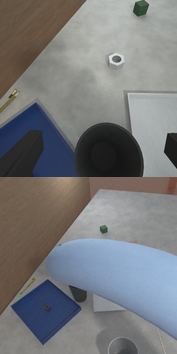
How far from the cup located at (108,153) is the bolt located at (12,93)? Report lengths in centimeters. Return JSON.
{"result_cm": 26.4}

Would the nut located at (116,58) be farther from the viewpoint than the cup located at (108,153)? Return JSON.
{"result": true}

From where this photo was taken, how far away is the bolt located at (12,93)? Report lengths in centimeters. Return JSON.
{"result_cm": 30.0}

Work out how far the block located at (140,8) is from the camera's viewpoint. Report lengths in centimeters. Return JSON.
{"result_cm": 40.0}

